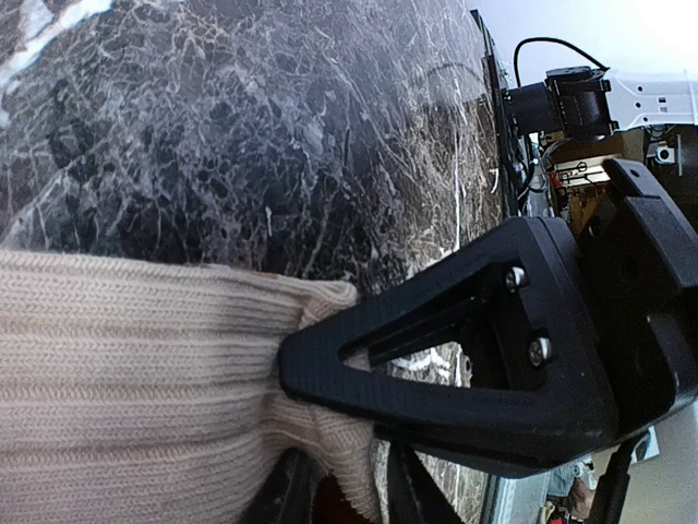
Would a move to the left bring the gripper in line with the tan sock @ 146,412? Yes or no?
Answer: Yes.
